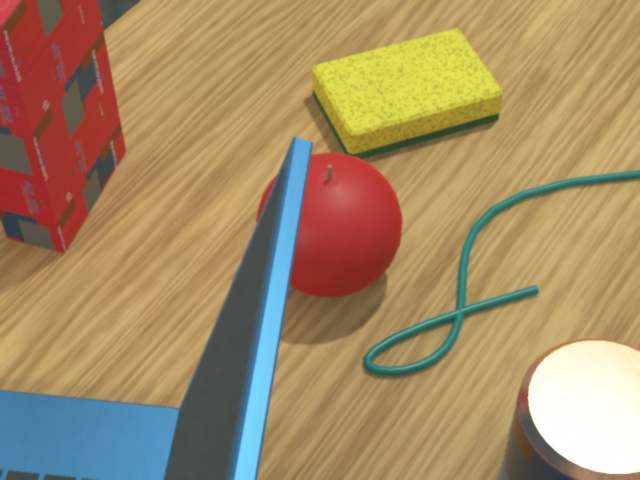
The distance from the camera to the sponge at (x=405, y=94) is 0.740m.
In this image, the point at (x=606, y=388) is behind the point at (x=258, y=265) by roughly 0.068m.
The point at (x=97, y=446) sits 0.594m from the camera.
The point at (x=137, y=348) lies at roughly 0.647m from the camera.
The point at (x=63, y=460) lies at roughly 0.589m from the camera.
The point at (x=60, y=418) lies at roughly 0.605m from the camera.
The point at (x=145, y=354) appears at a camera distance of 0.645m.
